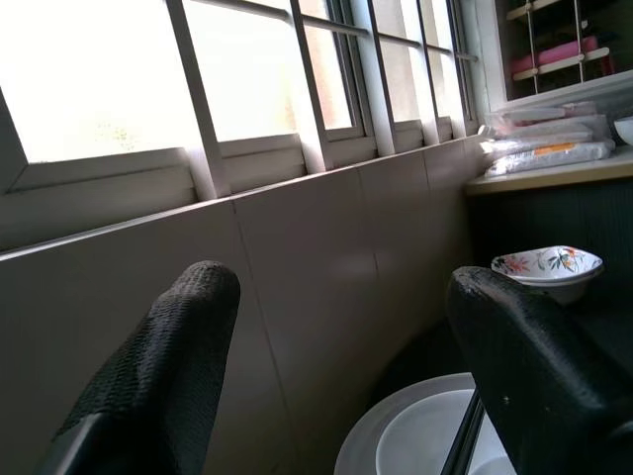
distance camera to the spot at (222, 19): 44.1 centimetres
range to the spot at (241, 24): 46.4 centimetres
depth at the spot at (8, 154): 28.0 centimetres
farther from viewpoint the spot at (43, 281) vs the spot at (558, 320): the spot at (43, 281)
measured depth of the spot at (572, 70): 101.9 centimetres
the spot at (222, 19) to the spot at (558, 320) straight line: 47.5 centimetres
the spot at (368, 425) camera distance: 34.3 centimetres
